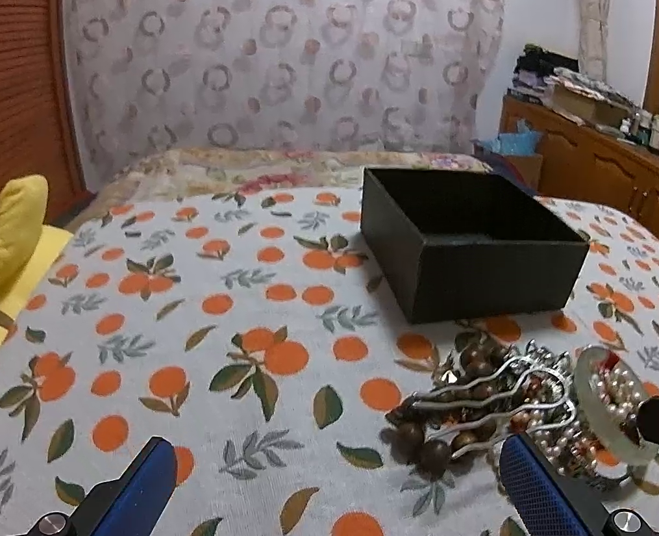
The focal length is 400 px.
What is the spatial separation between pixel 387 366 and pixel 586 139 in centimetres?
184.2

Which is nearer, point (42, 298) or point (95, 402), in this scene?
point (95, 402)

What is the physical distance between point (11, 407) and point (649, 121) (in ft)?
7.351

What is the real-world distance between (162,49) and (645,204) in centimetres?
229.1

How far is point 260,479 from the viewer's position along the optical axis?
151 millimetres

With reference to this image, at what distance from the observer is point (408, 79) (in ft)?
6.548

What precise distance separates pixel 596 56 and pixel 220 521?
2.455 m

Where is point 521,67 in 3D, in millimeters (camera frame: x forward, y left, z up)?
(1950, -1100, 1225)

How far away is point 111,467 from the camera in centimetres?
14.7

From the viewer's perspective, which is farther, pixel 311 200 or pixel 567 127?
pixel 567 127

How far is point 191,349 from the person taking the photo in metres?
0.216

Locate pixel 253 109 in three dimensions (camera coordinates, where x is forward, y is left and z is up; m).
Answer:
(1.978, 0.398, 0.847)

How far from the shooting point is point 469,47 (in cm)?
189.0

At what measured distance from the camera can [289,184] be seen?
47.56 inches

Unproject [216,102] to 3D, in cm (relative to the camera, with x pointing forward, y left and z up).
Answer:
(191.9, 58.6, 88.3)

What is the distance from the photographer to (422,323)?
0.789 ft

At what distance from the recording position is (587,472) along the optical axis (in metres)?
0.142

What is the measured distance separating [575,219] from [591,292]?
16.8 cm

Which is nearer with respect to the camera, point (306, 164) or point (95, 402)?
point (95, 402)

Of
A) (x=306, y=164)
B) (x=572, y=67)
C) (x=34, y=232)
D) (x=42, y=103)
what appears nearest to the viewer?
(x=34, y=232)

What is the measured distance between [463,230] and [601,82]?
6.987 feet

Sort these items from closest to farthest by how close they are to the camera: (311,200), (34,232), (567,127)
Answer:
(311,200)
(34,232)
(567,127)

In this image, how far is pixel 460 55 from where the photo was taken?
1919 mm
